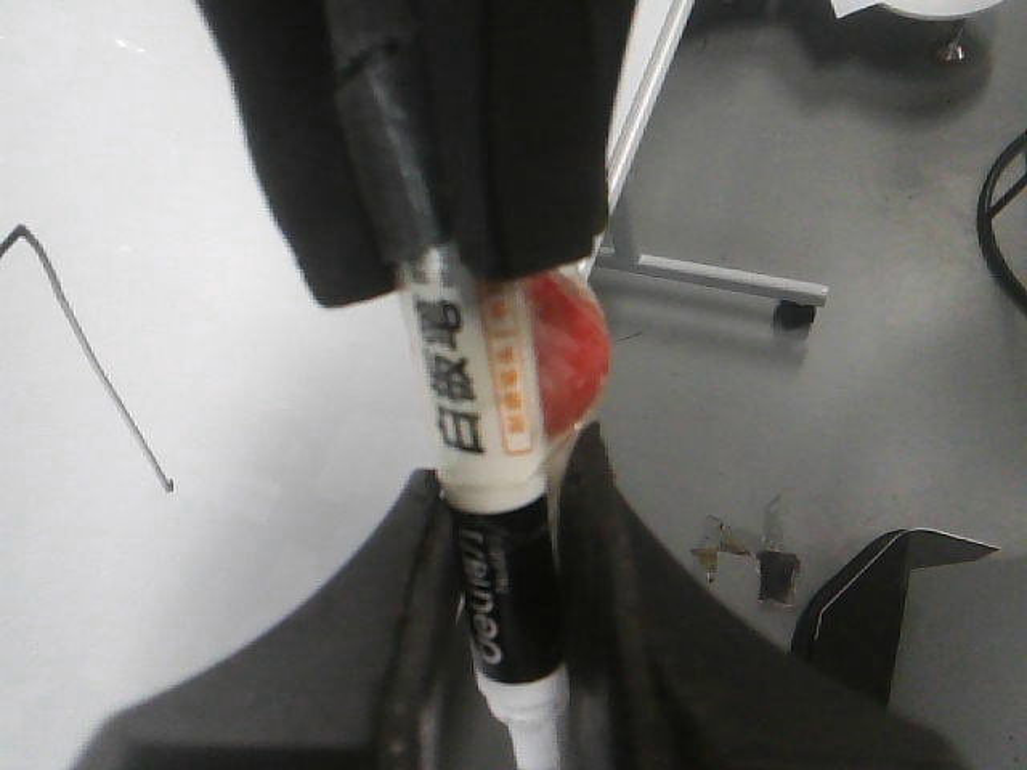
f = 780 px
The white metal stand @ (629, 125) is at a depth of 545 mm.
